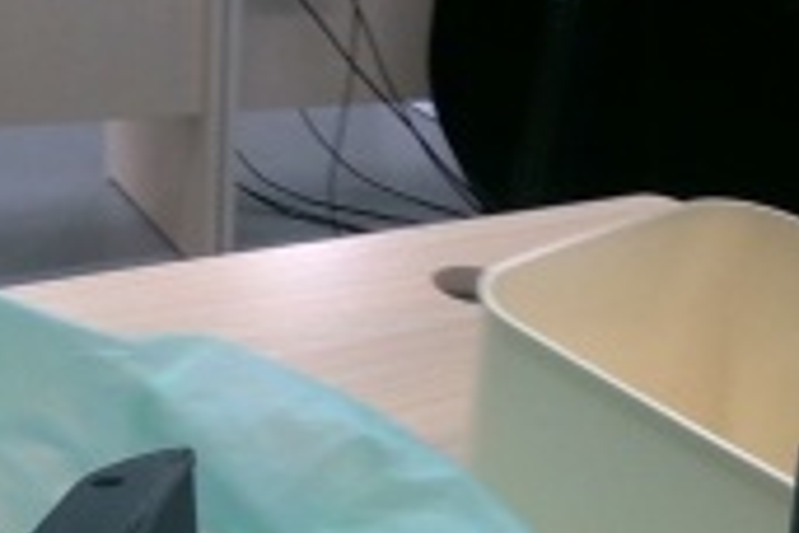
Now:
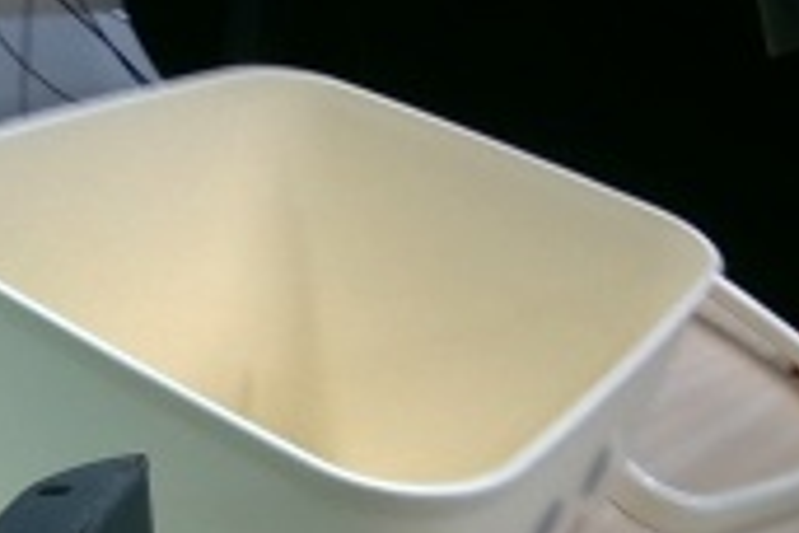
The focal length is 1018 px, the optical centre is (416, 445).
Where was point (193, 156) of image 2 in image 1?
[659, 265]
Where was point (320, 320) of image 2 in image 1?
[732, 408]
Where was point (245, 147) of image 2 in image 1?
[696, 259]
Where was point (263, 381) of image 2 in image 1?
hidden
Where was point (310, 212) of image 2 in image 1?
[740, 316]
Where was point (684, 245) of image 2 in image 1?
out of view
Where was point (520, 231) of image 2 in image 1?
out of view
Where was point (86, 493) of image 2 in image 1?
on the gripper
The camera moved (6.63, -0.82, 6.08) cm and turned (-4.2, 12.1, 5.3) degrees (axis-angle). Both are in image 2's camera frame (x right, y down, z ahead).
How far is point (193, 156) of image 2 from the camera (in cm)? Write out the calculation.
Same point in image 1: (659, 265)
Lens distortion: small
Without the rotation = (659, 265) rotated by (4.2, -12.1, -5.3) degrees = (421, 181)
Disparity in x = 421 - 193 = 228 px
Pixels from centre = 421 - 416 = 5 px
Depth = (focal length * move right - pixels from centre * move ahead) / disparity = (1018 * 6.63 - 5 * 6.08) / 228 = (6749.34 - 30.4) / 228 = 6718.94 / 228 = 29.5 cm
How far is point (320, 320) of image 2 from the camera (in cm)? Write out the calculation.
Same point in image 1: (732, 408)
Lens distortion: small
Without the rotation = (732, 408) rotated by (4.2, -12.1, -5.3) degrees = (501, 317)
Disparity in x = 501 - 320 = 181 px
Pixels from centre = 501 - 416 = 85 px
Depth = (focal length * move right - pixels from centre * move ahead) / disparity = (1018 * 6.63 - 85 * 6.08) / 181 = (6749.34 - 516.8) / 181 = 6232.54 / 181 = 34.4 cm
